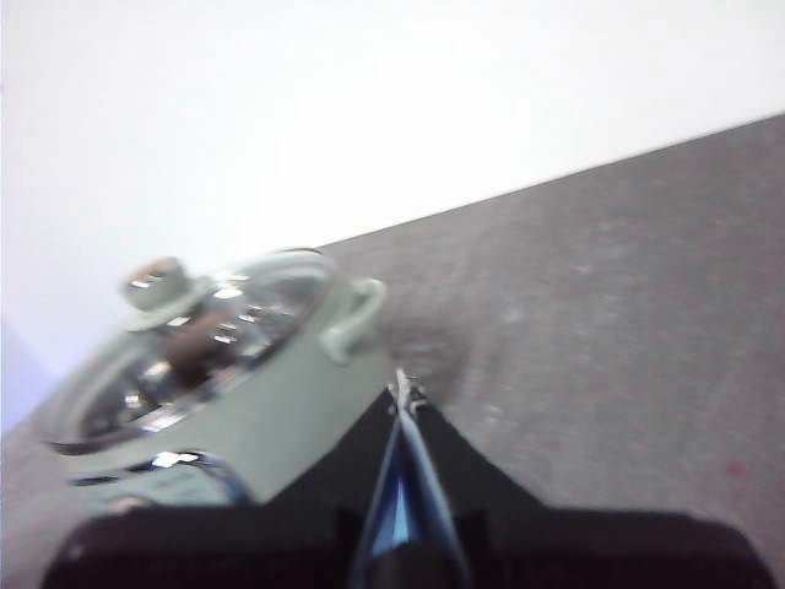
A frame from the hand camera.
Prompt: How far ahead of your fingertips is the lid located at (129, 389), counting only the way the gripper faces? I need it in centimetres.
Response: 29.7 centimeters

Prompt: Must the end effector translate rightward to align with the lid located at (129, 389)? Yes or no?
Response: no

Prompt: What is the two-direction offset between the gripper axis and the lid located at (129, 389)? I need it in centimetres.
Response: 23.2 centimeters to the left, 17.6 centimeters down

